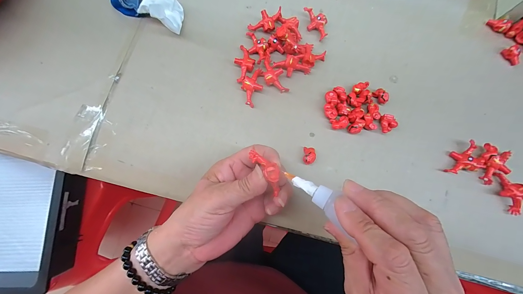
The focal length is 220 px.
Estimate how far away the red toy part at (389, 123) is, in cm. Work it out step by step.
Endpoints: (387, 113), (387, 133)
True size ≈ 2.4 cm
Size in pixels = 133 − 113 = 20 px
Depth = focal length × true size / size in pixels = 220 × 2.4 / 20 = 26.4 cm
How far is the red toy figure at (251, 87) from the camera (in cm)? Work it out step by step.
Endpoints: (262, 71), (245, 103)
True size ≈ 4.6 cm
Size in pixels = √((262 − 245)² + (103 − 71)²) = 36 px
Depth = focal length × true size / size in pixels = 220 × 4.6 / 36 = 28.1 cm
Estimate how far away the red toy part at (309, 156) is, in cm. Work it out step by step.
Endpoints: (308, 147), (308, 164)
True size ≈ 2.1 cm
Size in pixels = 164 − 147 = 17 px
Depth = focal length × true size / size in pixels = 220 × 2.1 / 17 = 27.2 cm
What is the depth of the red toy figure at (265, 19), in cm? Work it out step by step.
Endpoints: (248, 29), (281, 6)
True size ≈ 5.3 cm
Size in pixels = √((281 − 248)² + (29 − 6)²) = 40 px
Depth = focal length × true size / size in pixels = 220 × 5.3 / 40 = 29.1 cm
